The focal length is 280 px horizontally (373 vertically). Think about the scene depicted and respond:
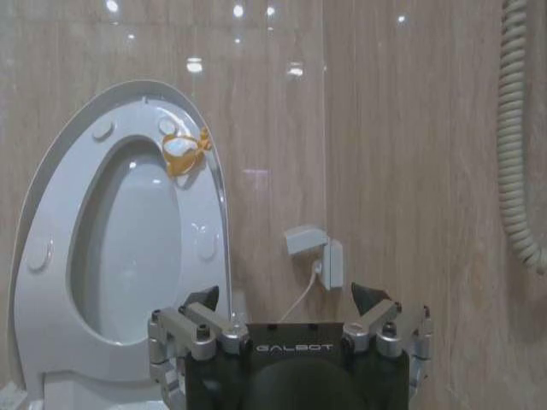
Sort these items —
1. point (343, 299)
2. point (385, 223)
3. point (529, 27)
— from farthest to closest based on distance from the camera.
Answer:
point (343, 299)
point (385, 223)
point (529, 27)

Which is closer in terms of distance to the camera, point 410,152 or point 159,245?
point 410,152

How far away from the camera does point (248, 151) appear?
848mm

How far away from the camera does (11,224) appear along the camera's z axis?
76.2 centimetres

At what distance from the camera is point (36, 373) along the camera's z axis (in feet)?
1.54

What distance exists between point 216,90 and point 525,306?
0.80 meters

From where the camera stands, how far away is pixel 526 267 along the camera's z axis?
267mm

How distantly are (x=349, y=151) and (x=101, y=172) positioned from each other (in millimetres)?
564

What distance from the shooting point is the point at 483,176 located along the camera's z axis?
12.33 inches

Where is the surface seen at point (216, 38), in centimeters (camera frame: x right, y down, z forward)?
(-18.7, -40.1, 85.2)

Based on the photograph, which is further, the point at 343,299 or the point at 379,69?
the point at 343,299

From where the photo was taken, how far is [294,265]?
84.1 centimetres

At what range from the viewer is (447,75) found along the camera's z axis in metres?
0.36

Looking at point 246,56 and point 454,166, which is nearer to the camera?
point 454,166

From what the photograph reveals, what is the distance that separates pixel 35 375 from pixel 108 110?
0.40 meters

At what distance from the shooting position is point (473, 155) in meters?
0.33

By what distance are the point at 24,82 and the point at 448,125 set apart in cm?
105.5

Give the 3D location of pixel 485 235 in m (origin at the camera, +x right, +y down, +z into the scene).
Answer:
(0.236, 0.021, 0.312)

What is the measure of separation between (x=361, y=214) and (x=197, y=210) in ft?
1.21

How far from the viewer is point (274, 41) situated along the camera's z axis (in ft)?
2.85

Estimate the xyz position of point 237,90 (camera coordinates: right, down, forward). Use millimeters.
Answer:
(-123, -278, 853)

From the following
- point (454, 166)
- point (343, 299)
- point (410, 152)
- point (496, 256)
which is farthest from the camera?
point (343, 299)

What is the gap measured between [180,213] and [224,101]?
1.362 ft
